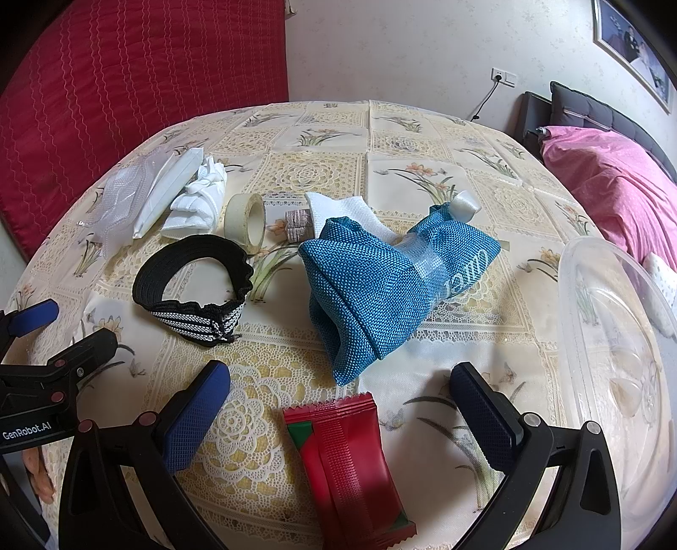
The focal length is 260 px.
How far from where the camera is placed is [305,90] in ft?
4.49

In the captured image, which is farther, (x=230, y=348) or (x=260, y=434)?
(x=230, y=348)

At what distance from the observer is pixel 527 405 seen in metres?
0.10

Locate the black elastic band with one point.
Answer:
[193,288]

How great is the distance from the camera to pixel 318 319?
11.7 centimetres

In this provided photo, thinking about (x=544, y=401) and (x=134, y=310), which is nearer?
(x=544, y=401)

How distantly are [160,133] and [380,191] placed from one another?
1.736ft

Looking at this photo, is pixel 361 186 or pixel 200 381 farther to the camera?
pixel 361 186

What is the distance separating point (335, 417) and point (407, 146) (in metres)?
0.29

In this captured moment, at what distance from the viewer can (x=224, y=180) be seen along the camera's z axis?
0.19m

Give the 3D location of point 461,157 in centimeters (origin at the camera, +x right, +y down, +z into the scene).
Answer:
(14.6, -15.5, 25.9)

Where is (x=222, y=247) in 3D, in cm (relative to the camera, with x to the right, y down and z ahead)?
(-6.6, -2.2, 13.5)

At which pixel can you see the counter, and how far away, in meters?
(423, 169), 0.228 meters

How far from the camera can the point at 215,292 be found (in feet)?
0.45

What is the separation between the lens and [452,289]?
0.342 feet

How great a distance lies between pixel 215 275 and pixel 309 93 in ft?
5.86

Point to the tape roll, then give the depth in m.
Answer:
[246,221], 0.130 m

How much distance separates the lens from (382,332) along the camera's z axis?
0.308ft

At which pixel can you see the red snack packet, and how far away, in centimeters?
[345, 457], 8.0 centimeters

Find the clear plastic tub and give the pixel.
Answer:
(614, 339)

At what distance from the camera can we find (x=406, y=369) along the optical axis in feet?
0.36

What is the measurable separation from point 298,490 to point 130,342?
120 millimetres
